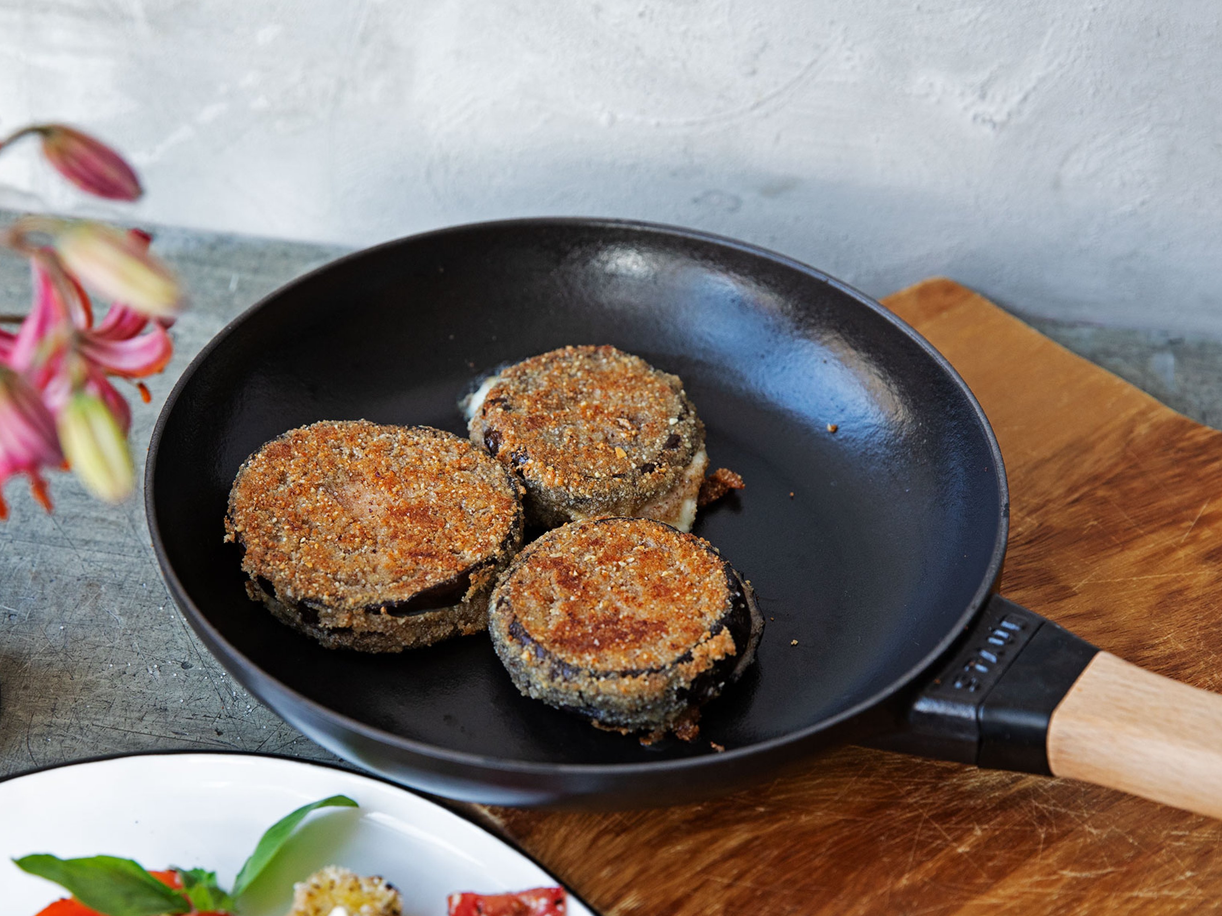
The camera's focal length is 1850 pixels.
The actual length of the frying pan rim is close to 0.22 m.
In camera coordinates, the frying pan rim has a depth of 0.47 m.
